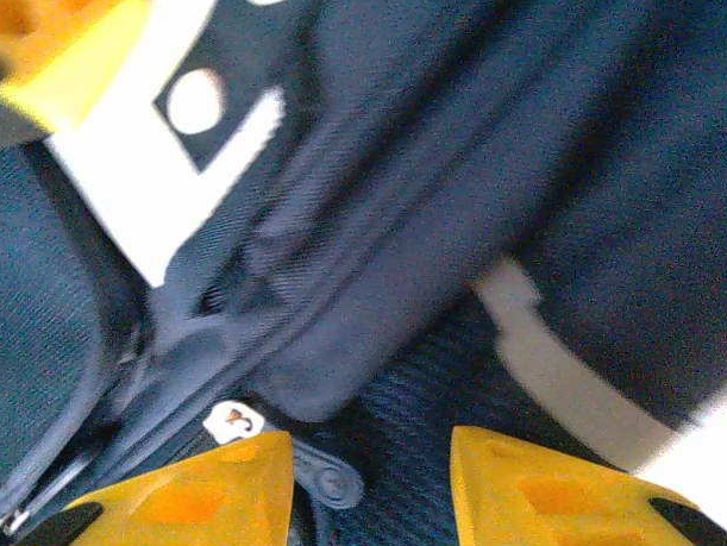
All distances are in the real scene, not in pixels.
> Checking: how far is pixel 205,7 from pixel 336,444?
10.5 cm
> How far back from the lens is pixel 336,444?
11.3 cm
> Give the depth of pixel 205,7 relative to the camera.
10.5 cm
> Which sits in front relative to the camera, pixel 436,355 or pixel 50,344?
pixel 436,355
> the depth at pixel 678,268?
7.4 cm
